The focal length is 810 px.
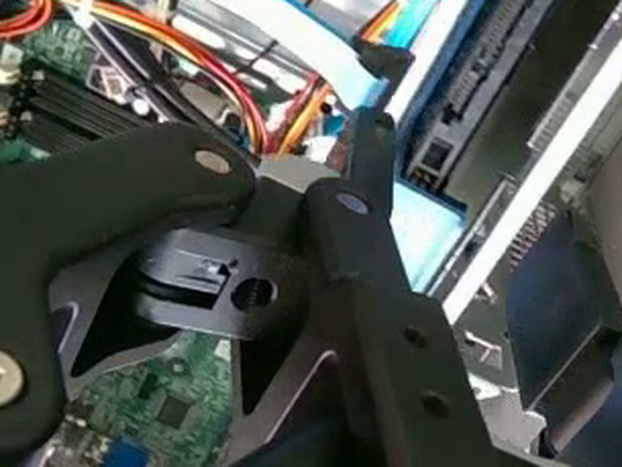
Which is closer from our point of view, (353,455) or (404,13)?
(353,455)

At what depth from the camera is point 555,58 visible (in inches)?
7.04

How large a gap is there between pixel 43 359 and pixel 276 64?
0.953ft

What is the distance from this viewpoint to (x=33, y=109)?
362mm

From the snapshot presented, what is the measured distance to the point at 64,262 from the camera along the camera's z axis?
0.274 ft

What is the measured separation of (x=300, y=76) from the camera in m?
0.35

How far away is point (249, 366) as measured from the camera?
0.380ft

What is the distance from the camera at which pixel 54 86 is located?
1.162 feet

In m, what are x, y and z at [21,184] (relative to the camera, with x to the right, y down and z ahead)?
(-0.031, -0.005, 0.091)

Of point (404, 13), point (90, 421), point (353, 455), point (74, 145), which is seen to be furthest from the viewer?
point (90, 421)

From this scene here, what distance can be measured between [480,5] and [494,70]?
15mm

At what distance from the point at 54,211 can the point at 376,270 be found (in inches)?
1.49

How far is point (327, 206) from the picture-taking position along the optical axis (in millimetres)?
113

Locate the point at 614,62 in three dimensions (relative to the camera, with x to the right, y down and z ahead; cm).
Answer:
(6.8, -3.8, 17.5)

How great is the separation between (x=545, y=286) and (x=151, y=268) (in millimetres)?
74

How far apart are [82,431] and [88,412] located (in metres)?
0.01

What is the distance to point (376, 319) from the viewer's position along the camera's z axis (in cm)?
8.9

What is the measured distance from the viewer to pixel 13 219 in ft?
0.28

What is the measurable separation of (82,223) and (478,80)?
4.67 inches

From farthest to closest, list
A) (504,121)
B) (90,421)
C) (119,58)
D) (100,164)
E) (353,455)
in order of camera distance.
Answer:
(90,421) → (119,58) → (504,121) → (100,164) → (353,455)

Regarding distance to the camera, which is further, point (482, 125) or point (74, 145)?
point (74, 145)

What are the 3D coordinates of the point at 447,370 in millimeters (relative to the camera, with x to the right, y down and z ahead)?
(15, 15, 86)

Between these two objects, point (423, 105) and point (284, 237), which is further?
point (423, 105)
